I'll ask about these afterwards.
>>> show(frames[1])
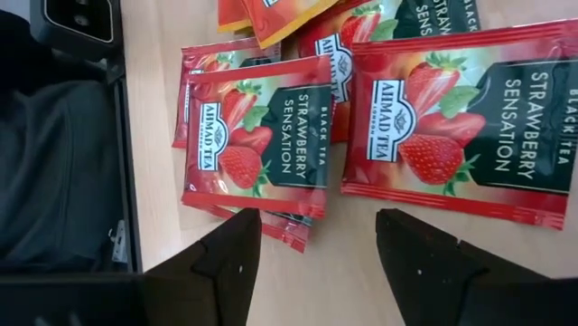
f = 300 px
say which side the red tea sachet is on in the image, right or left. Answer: right
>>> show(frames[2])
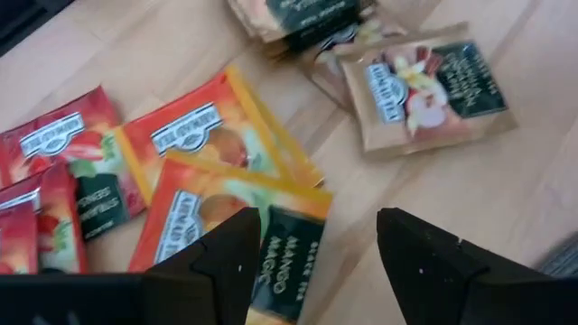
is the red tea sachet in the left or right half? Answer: left
